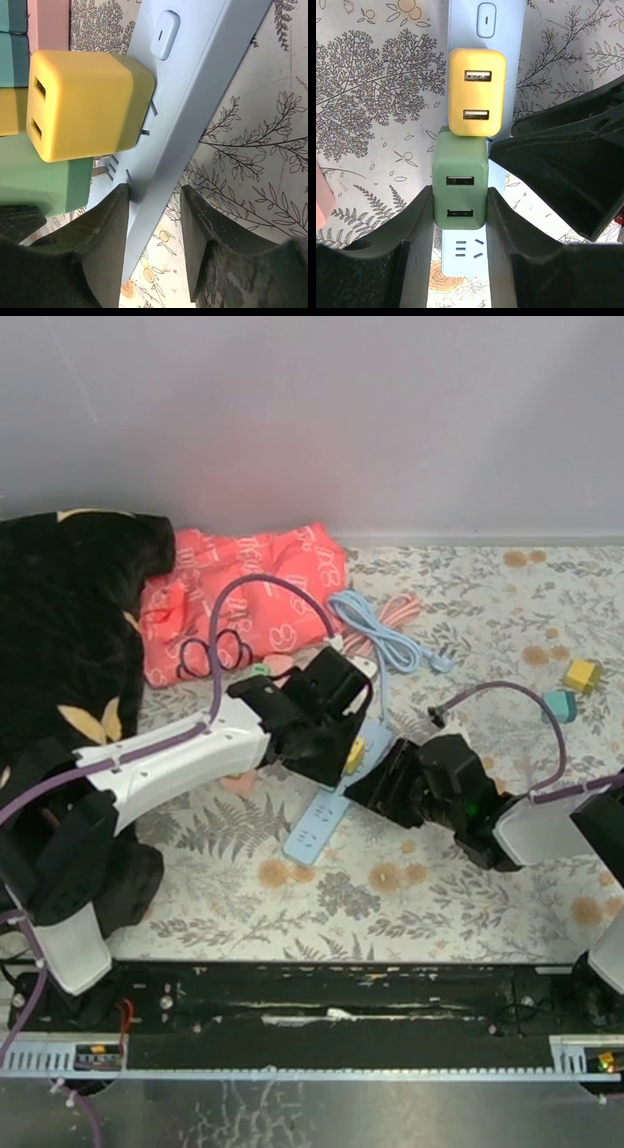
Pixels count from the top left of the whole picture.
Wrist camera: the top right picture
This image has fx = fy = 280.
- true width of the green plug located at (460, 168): 25 mm
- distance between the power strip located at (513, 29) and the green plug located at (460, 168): 93 mm
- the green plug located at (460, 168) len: 45 mm
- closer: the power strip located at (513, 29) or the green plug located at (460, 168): the green plug
